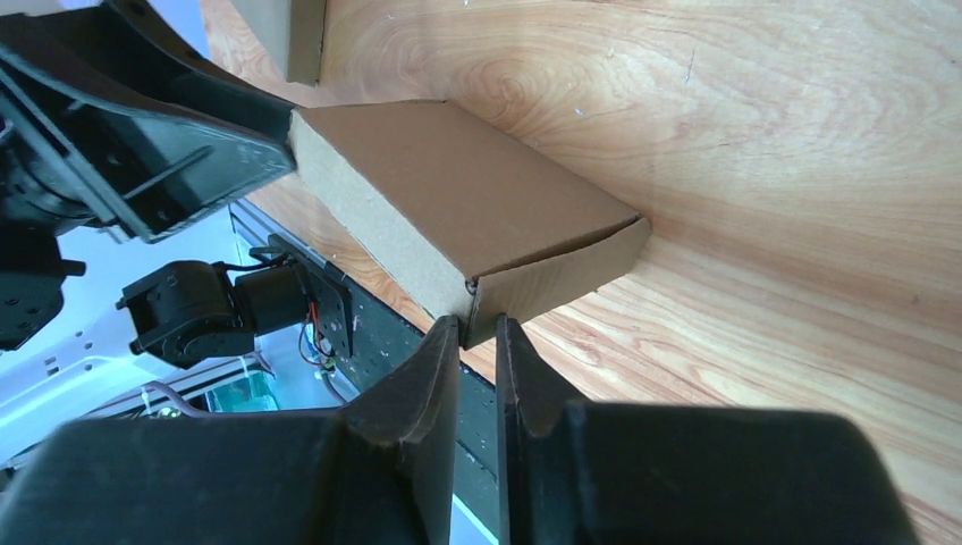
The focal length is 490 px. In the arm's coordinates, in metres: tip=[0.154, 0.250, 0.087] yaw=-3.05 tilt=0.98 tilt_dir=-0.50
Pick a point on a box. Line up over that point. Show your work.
Box: at (492, 232)
Going straight down, the gripper lands at: (617, 265)
Gap right in the image: about -0.004 m
Gap up in the image: about 0.026 m
Image right, in the arm's axes = (cos(yaw), sin(yaw)) = (cos(-3.05), sin(-3.05)) = (-0.996, -0.091)
Image up, in the arm's axes = (-sin(yaw), cos(yaw)) = (0.091, -0.996)
Move = gap right * image right + gap up * image up = -0.004 * (-0.996, -0.091) + 0.026 * (0.091, -0.996) = (0.006, -0.026) m
Target = tip + move = (0.154, 0.250) + (0.006, -0.026) = (0.160, 0.224) m
Distance to move = sqrt(0.006^2 + (-0.026)^2) = 0.027 m
Lined up before the move (within 0.02 m)? 0.027 >= 0.02, so no
